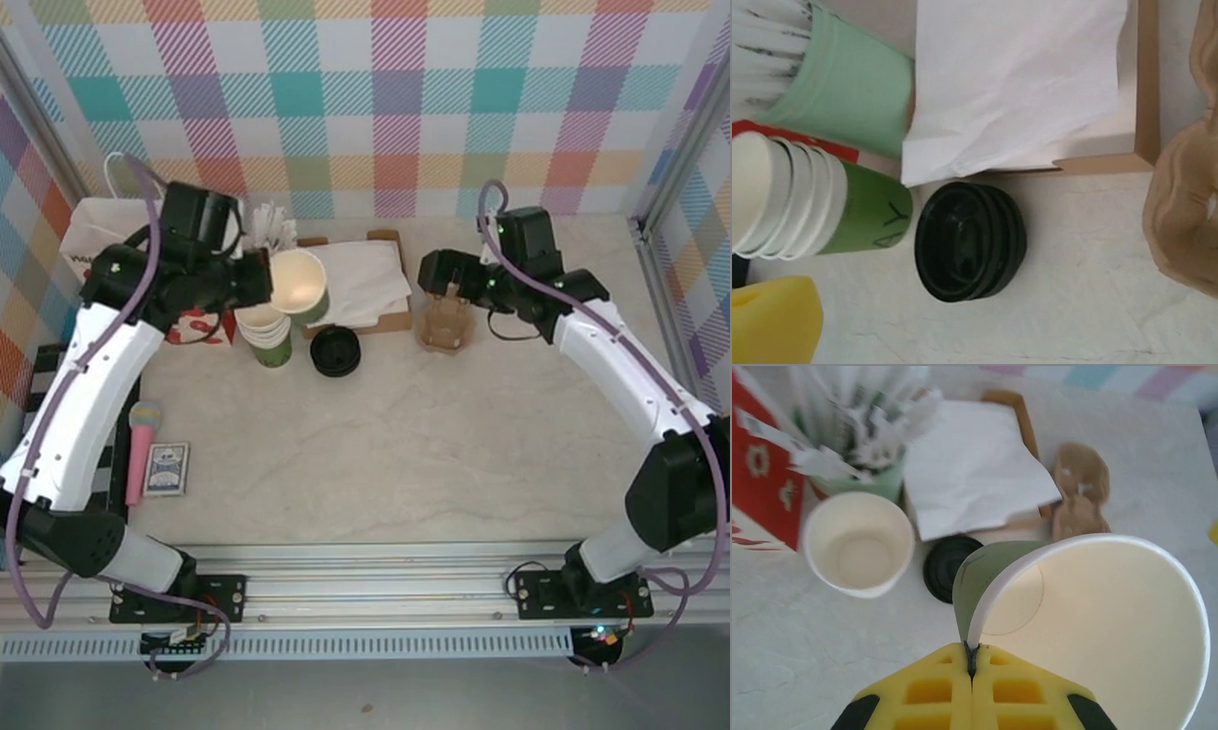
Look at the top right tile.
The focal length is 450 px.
Is the cardboard tray at column 1140, row 23 positioned to the left or right of the gripper in this frame?
Right.
Along the gripper's forward direction, how far do the fingertips have left to the cardboard tray at column 1140, row 23? Roughly is fine.
248 millimeters.
